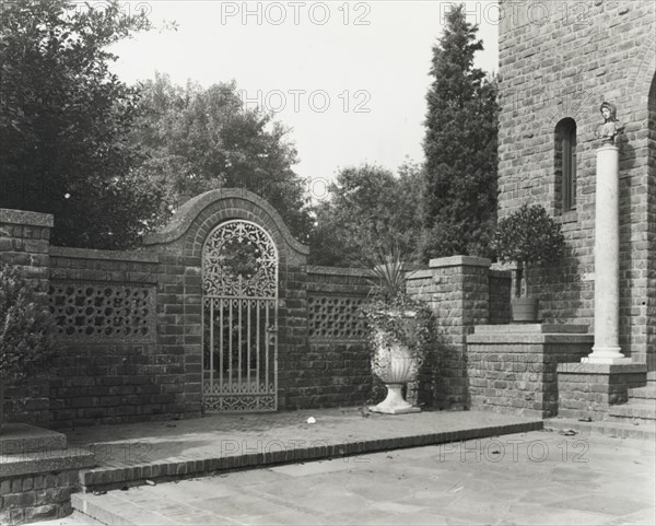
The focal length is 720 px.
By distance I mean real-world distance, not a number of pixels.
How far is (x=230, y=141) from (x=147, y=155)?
13271 mm

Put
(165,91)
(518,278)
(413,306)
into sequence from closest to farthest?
(413,306), (518,278), (165,91)

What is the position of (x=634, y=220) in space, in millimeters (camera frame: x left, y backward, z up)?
(-4232, -9906, 588)

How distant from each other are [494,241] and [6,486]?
773 cm

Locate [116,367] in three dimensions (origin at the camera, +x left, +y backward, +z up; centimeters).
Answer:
(229, -777, -114)

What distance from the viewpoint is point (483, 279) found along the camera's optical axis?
9961mm

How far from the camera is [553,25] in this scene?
1142 cm

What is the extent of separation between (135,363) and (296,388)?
2267 millimetres

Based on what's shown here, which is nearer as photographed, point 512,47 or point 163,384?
point 163,384

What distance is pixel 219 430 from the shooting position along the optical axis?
7.28m

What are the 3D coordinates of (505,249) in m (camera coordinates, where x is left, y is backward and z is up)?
(-2.60, -10.50, 0.19)

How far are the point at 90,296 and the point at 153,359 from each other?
100cm

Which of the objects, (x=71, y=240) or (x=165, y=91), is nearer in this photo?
(x=71, y=240)

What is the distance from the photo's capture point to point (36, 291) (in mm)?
6184

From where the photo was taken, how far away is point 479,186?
797 inches

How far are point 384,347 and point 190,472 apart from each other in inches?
155

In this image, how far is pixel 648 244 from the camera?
977 cm

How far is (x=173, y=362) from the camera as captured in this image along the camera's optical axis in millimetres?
8180

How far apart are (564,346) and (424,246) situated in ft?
36.5

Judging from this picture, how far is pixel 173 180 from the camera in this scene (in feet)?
76.3

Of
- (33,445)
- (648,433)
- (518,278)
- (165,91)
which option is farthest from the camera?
(165,91)

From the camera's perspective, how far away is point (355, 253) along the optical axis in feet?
87.6

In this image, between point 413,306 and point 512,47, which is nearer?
point 413,306
